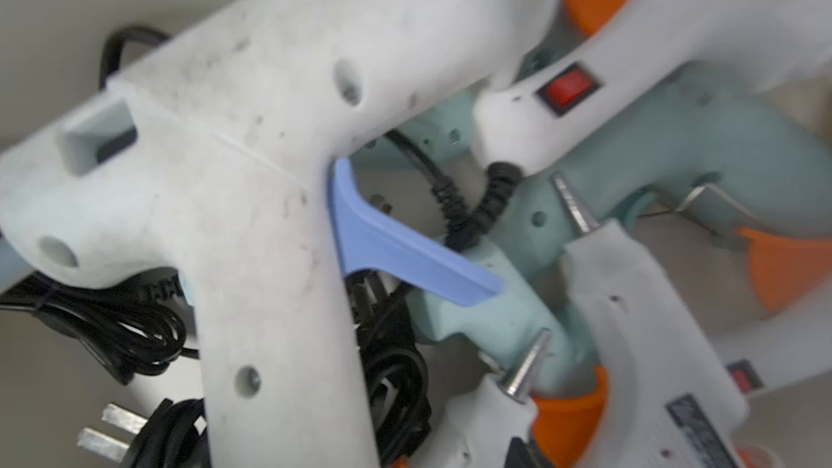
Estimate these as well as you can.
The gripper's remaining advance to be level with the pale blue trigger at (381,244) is 2.1 centimetres.
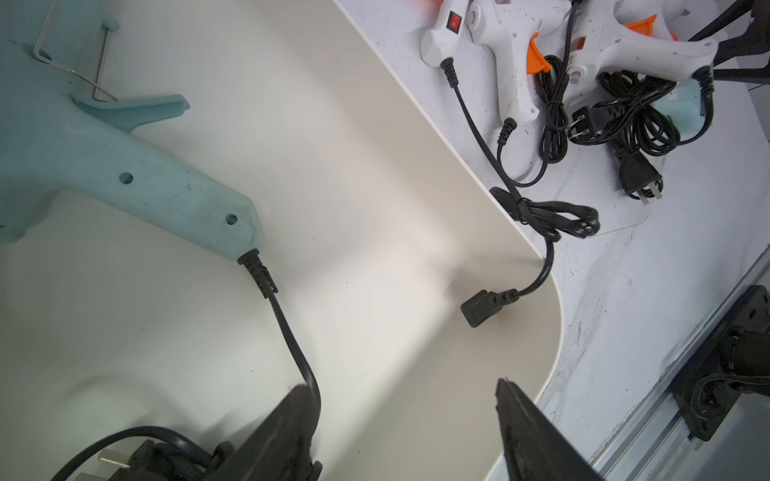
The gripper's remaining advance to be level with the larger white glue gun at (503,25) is 20.9 centimetres.
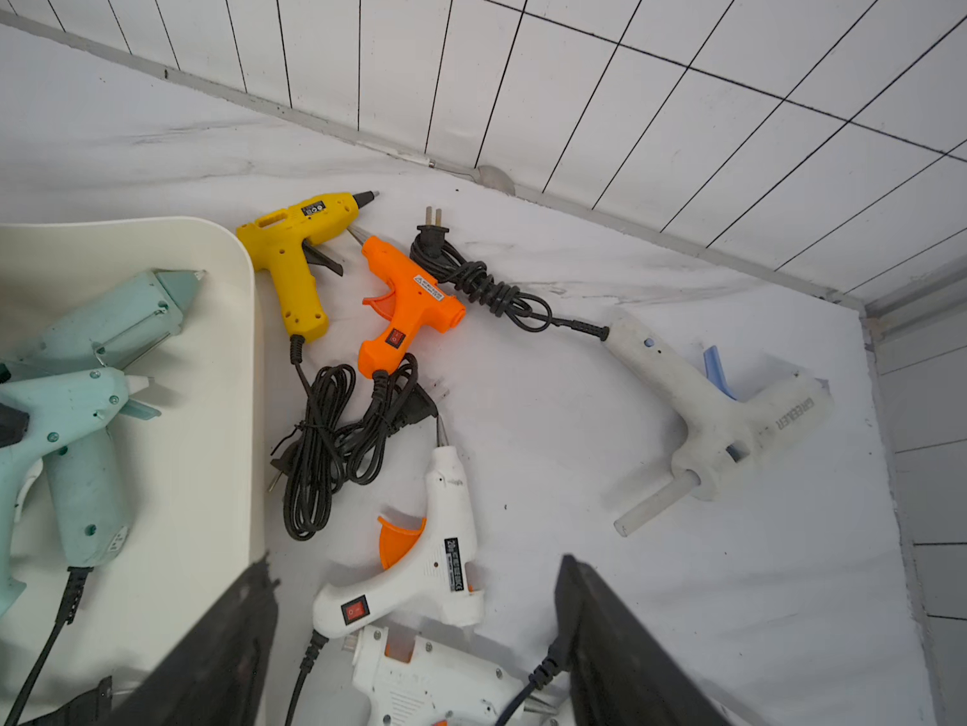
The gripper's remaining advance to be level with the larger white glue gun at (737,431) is 20.0 centimetres.
